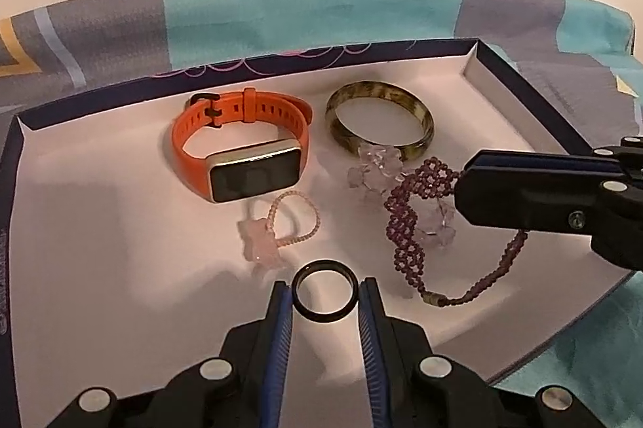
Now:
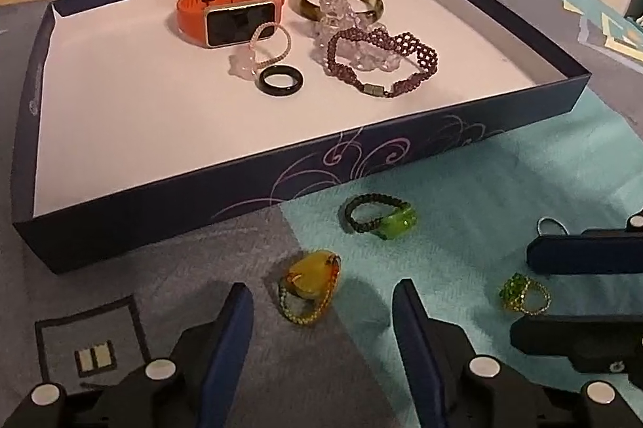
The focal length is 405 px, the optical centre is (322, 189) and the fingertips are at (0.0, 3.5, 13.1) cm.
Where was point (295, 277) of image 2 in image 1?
out of view
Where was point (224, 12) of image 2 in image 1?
[236, 164]
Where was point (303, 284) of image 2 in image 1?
out of view
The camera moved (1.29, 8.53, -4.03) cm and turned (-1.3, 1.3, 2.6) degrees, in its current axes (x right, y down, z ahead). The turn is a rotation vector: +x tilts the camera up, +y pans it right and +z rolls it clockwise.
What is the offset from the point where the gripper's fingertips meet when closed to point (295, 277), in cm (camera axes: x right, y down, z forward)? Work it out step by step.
Same point in image 1: out of view, so can't triangulate
Depth: about 12.8 cm
Right of the camera = (x - centre x) * depth / focal length = (295 - 322) * 12.8 / 405 = -0.9 cm
Down from the camera = (y - centre y) * depth / focal length = (277 - 189) * 12.8 / 405 = 2.8 cm
From the fingertips = (right, down, depth) - fingertips = (-0.9, 2.8, 12.8) - (0.0, 3.5, 13.1) = (-0.9, -0.7, -0.3) cm
Between the fingers? yes
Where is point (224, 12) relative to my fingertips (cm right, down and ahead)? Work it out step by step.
Same point in image 1: (236, 164)
Lens distortion: too large to triangulate
Depth: about 20.1 cm
Right of the camera: about -5.3 cm
Down from the camera: about -9.7 cm
From the fingertips = (right, down, depth) - fingertips = (-5.3, -9.7, 20.1) - (0.0, 3.5, 13.1) = (-5.3, -13.2, 7.0) cm
Between the fingers? no
